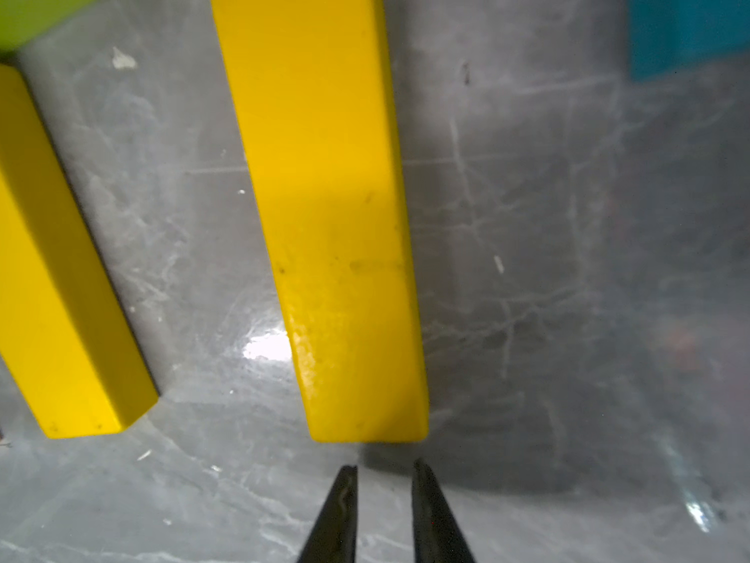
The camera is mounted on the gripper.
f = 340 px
1. In gripper coordinates, how is the yellow block at (305,51) offset from the fingertips (millimeters)?
Left 13 mm; up 97 mm; forward 9 mm.
